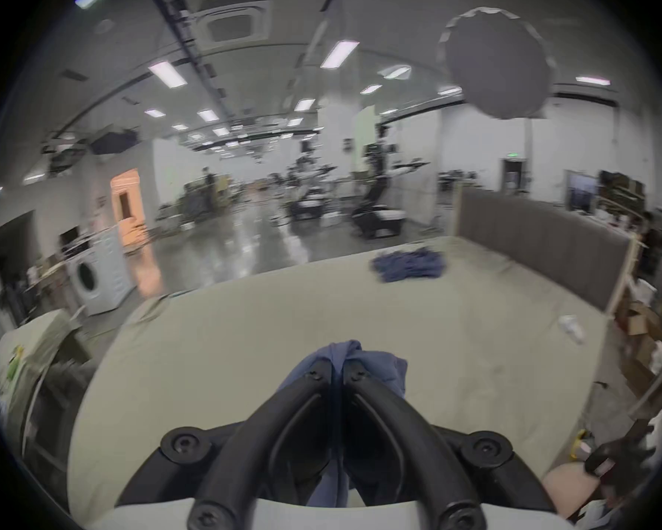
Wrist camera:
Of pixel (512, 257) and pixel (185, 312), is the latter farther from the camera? no
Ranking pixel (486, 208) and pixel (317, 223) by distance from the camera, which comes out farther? pixel (317, 223)
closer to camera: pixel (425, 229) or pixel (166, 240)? pixel (425, 229)
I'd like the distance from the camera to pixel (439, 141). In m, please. around 2.32 meters
